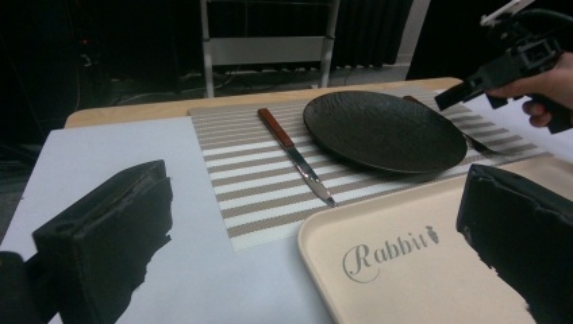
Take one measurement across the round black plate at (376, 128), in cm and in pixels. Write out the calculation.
Actual span ≈ 20.3 cm
Edge pixels: (304, 112), (465, 152)
Apparent span = √((465 − 304)² + (152 − 112)²) = 166 px
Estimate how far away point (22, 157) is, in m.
1.111
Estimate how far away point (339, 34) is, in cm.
231.0
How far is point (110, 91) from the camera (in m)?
1.790
